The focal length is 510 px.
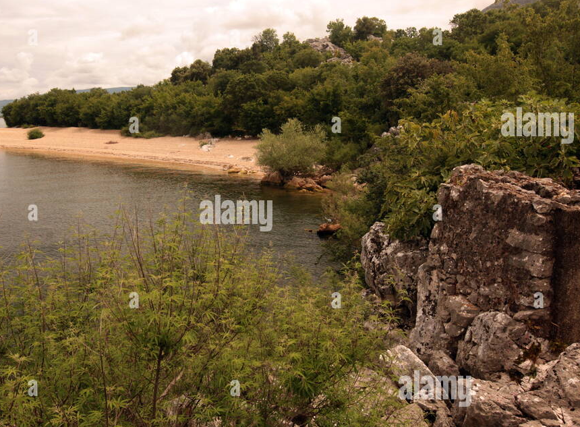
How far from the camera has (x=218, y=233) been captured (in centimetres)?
1063

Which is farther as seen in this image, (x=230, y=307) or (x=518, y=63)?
(x=518, y=63)

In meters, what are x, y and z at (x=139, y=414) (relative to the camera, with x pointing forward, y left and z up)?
(7.63, 2.35, -3.14)

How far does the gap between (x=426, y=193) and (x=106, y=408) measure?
15250 millimetres

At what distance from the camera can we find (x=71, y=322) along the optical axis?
913cm

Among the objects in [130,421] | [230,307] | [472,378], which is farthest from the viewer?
[472,378]

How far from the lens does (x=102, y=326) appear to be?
690cm

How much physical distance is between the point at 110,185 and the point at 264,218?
2425 centimetres

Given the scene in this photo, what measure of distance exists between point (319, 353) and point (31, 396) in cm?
480

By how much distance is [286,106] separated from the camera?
75957 millimetres

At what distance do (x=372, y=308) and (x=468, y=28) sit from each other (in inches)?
3044

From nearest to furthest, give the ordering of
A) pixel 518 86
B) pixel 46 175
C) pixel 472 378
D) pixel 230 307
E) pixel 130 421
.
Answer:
pixel 130 421
pixel 230 307
pixel 472 378
pixel 518 86
pixel 46 175

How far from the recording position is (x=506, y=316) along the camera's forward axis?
13447 millimetres

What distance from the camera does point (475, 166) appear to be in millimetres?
17437

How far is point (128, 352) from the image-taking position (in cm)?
782

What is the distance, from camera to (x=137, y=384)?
7753 mm

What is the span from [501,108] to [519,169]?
19.0 feet

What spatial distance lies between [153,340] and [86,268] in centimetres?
491

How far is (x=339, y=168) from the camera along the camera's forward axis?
198 feet

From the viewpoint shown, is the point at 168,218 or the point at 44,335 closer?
the point at 44,335

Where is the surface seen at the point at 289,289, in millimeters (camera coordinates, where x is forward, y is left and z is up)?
(10903, 22, -1618)

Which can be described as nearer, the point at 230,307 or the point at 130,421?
the point at 130,421

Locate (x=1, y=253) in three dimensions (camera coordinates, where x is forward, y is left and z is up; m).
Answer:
(23.86, 14.23, -1.94)
